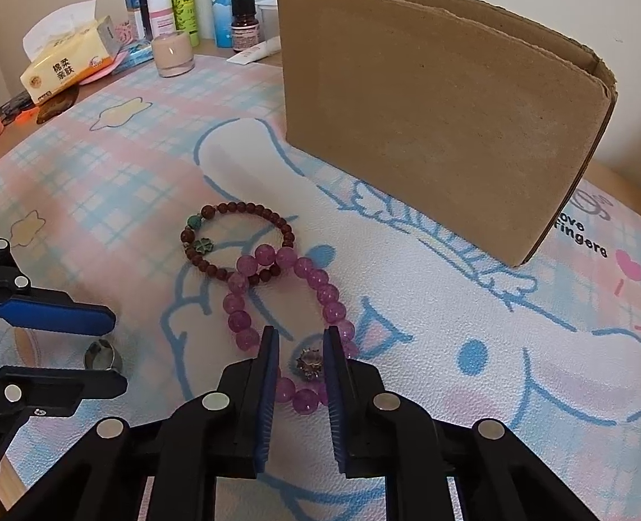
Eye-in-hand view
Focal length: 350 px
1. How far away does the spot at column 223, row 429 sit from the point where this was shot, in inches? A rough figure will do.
Depth: 3 inches.
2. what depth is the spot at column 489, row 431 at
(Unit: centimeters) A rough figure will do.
7 centimeters or so.
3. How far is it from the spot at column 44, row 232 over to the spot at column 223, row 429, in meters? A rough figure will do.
I get 0.21 meters.
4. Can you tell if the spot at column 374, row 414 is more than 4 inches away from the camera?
No
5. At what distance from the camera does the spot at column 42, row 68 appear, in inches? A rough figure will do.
Looks like 11 inches.
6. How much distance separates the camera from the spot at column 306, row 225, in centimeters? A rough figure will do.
I'd say 19 centimeters.
